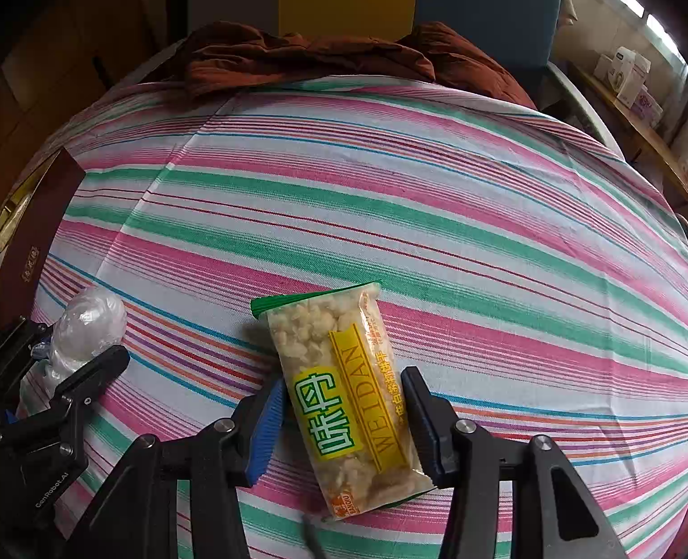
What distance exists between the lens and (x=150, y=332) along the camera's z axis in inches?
5.05

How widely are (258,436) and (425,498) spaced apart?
8.9 cm

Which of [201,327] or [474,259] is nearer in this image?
[201,327]

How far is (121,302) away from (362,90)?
26.3cm

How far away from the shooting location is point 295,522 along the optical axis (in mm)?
90

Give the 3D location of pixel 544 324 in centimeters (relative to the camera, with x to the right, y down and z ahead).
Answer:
(12.2, 2.5, 13.4)

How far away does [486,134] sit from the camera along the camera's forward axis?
0.205 metres

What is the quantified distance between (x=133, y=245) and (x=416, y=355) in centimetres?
19.6

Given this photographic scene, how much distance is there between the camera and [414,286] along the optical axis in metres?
0.144

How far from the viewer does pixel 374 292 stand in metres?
0.119

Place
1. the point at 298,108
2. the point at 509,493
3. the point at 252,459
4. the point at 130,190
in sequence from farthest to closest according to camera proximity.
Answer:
the point at 298,108 > the point at 130,190 > the point at 509,493 > the point at 252,459

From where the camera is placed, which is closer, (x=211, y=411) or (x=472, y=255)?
(x=211, y=411)

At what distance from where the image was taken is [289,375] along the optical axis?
10.2 cm

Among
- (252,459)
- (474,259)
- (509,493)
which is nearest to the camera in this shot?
(252,459)

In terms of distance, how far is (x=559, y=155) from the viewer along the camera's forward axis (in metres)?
0.204

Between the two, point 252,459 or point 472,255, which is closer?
point 252,459

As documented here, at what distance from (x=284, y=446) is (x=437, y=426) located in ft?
0.239

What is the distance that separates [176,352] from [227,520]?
0.358 feet

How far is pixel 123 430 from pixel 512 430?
0.216 meters

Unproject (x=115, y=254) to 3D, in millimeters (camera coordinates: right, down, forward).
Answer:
(-165, -22, 149)

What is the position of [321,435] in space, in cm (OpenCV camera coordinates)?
(-0.8, 5.8, 9.1)

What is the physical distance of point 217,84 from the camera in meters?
0.191

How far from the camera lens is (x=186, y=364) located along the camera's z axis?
4.82 inches
